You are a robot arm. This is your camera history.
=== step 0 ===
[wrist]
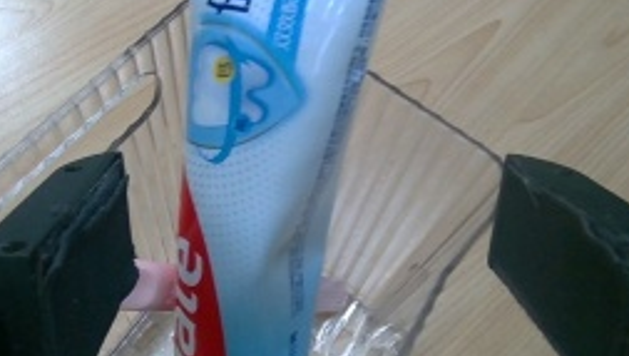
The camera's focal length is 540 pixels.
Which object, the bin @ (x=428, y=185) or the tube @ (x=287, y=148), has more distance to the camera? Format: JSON {"result": "bin"}
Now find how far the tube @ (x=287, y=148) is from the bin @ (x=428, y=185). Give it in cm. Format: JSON {"result_cm": 5.1}
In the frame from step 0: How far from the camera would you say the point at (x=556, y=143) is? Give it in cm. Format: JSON {"result_cm": 28.1}
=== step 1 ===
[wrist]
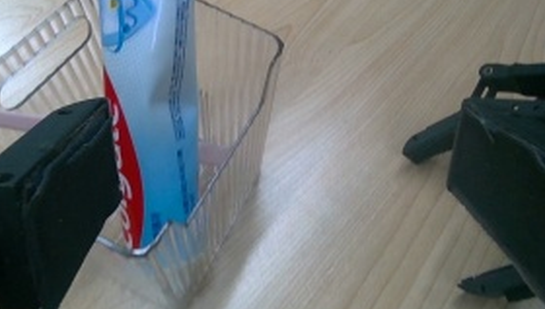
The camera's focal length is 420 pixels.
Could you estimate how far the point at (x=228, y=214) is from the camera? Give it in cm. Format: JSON {"result_cm": 22.0}
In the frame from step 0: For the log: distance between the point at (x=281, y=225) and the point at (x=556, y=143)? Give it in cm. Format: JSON {"result_cm": 20.8}
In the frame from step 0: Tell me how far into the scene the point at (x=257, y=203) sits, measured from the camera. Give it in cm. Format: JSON {"result_cm": 11.6}
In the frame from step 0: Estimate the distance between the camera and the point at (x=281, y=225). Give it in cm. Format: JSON {"result_cm": 12.0}
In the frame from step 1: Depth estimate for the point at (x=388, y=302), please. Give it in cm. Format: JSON {"result_cm": 23.1}
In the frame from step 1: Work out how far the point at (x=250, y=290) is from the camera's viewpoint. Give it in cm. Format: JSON {"result_cm": 22.9}
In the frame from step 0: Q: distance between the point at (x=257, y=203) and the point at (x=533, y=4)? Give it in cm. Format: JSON {"result_cm": 28.8}
